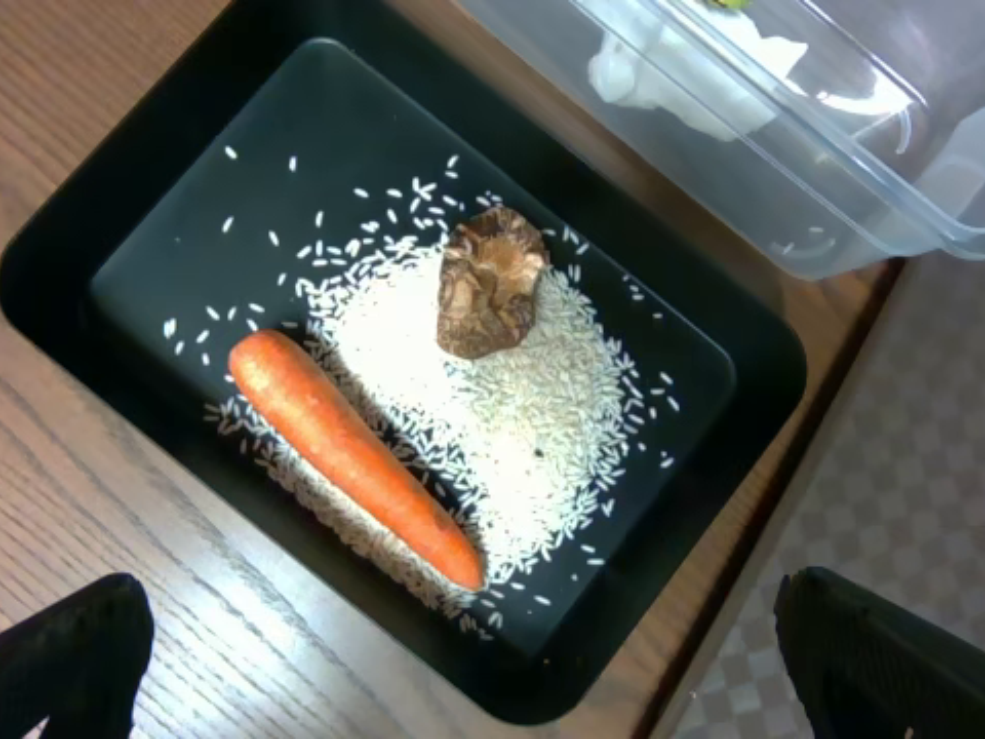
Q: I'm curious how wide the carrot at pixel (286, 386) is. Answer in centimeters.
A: 2.4 cm
